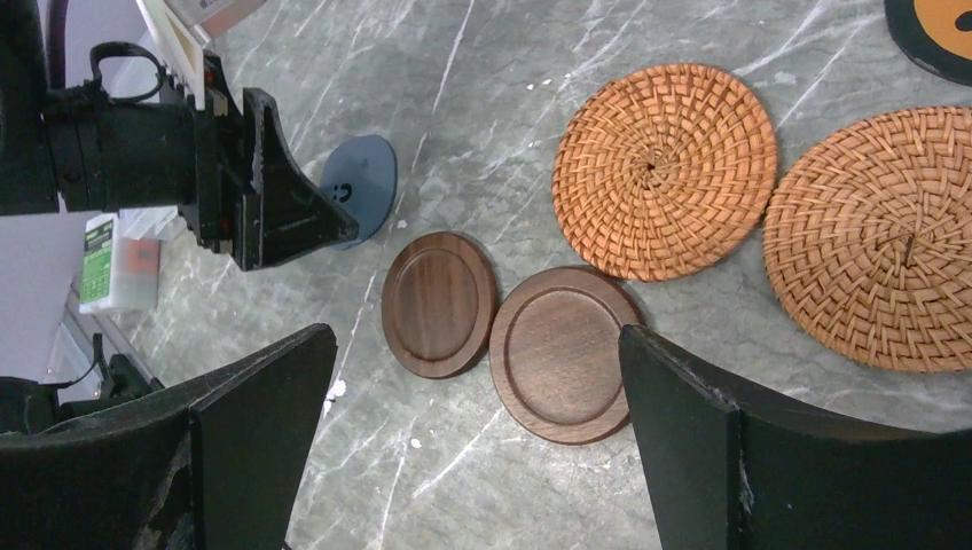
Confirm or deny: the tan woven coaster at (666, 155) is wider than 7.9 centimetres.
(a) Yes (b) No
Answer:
a
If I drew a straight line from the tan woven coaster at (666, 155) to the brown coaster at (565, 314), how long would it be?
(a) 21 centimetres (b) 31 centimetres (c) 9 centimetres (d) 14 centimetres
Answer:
c
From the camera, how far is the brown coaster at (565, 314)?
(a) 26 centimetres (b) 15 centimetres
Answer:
a
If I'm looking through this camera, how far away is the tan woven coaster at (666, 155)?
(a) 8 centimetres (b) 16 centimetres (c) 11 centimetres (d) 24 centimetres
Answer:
d
